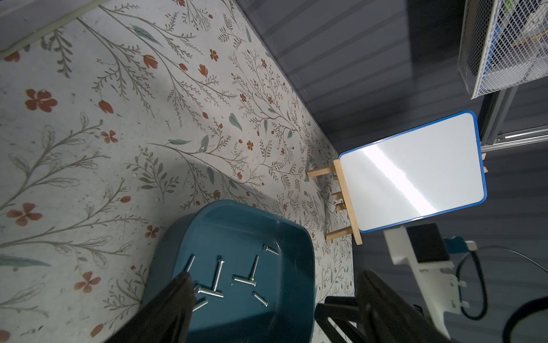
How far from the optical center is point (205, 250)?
22.7 cm

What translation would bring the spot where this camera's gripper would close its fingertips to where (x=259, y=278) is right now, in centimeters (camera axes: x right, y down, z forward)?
(-2.1, 10.2, 19.7)

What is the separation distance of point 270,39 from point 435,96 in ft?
1.519

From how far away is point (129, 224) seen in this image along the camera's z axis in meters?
0.175

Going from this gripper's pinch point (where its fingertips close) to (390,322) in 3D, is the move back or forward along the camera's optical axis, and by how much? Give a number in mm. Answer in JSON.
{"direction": "back", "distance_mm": 26}

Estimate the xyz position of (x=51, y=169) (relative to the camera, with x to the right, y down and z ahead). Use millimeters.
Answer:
(-164, -2, 142)

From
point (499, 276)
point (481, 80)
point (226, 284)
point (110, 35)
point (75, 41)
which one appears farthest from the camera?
point (499, 276)

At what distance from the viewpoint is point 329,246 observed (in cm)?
52.8

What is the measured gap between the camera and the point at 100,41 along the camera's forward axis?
178 millimetres

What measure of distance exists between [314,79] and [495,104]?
18.69 inches

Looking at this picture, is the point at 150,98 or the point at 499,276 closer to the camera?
the point at 150,98

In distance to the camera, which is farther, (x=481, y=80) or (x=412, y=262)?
(x=481, y=80)

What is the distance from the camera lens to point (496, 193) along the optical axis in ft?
1.918

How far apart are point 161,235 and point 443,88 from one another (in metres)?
0.688

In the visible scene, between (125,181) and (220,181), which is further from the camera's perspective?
(220,181)

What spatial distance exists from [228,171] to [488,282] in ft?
2.497

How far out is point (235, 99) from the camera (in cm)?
31.7

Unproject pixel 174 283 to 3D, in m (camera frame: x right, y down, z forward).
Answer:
(-0.043, 0.046, 0.084)

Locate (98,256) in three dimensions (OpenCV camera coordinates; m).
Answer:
(-0.141, 0.064, 0.155)

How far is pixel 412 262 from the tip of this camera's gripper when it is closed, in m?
0.146

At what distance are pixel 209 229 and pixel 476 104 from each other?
740mm

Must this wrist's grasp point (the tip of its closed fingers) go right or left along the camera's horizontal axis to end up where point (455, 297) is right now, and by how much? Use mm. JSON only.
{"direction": "right", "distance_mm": 154}

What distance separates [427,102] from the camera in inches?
21.35

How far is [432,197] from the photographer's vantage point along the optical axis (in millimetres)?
450

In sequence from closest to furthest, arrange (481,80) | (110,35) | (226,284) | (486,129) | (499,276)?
(110,35)
(226,284)
(481,80)
(499,276)
(486,129)

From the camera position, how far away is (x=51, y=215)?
0.454 ft

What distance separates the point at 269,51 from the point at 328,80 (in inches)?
6.83
